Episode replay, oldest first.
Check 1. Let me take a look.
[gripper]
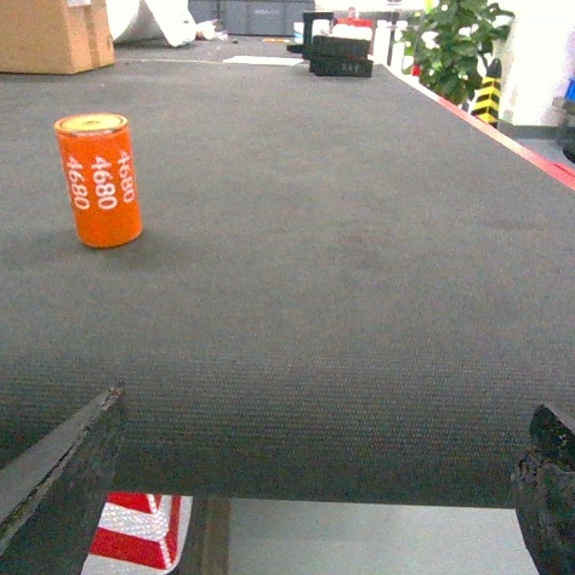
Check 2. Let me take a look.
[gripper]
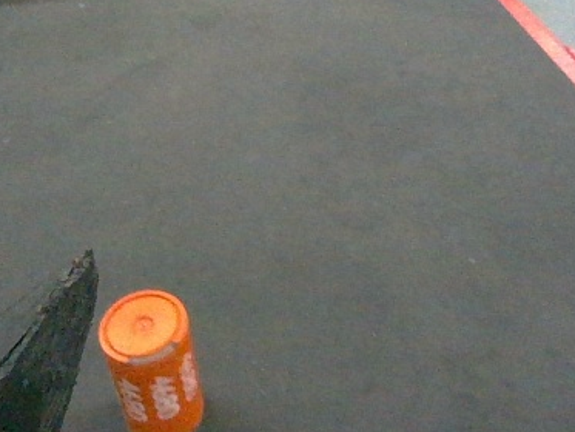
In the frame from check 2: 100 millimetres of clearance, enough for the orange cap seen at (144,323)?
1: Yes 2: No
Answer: 1
